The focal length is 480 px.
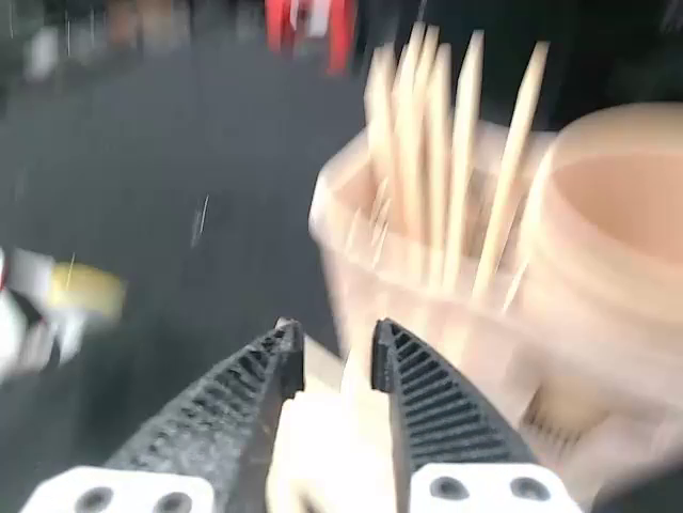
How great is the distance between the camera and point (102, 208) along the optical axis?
0.398m

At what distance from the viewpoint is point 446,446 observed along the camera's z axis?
83 millimetres

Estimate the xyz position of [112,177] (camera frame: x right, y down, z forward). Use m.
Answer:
(-0.191, -0.062, 0.418)

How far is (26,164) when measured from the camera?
437mm

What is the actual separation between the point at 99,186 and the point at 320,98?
211mm

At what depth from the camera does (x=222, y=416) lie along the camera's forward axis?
9.1 centimetres

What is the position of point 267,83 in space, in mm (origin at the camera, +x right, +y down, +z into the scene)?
(-67, -162, 476)

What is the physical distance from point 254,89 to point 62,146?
0.606ft

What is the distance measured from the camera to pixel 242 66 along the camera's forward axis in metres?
0.496

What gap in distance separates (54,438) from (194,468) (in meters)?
0.259

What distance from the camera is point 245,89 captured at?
0.475 m

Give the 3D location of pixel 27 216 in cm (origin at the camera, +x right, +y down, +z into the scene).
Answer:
(-25.3, -2.7, 39.9)

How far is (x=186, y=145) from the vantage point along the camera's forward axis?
1.425ft

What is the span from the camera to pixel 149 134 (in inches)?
17.60

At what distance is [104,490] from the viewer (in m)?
0.073

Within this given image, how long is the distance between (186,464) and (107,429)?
244mm

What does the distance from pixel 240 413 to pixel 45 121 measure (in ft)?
1.600
